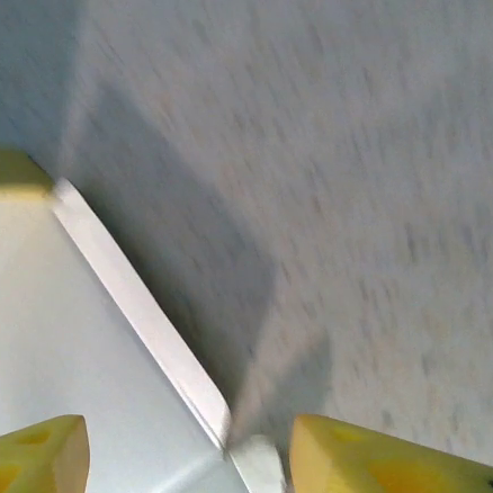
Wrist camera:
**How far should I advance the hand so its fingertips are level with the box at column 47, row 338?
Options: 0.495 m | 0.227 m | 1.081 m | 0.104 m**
0.104 m

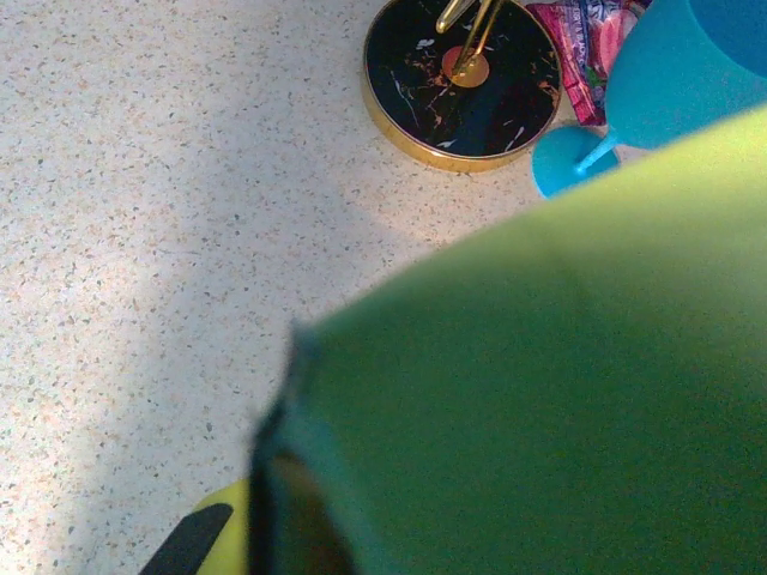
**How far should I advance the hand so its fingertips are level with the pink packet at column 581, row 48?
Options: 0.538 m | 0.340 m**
0.340 m

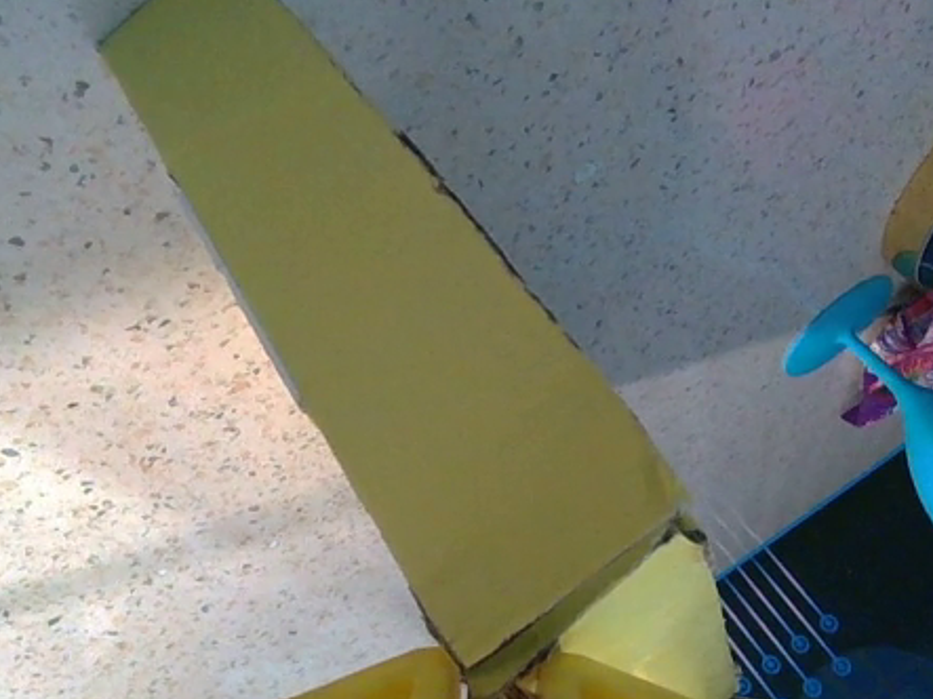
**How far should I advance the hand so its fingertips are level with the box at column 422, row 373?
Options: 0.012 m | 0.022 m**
0.022 m

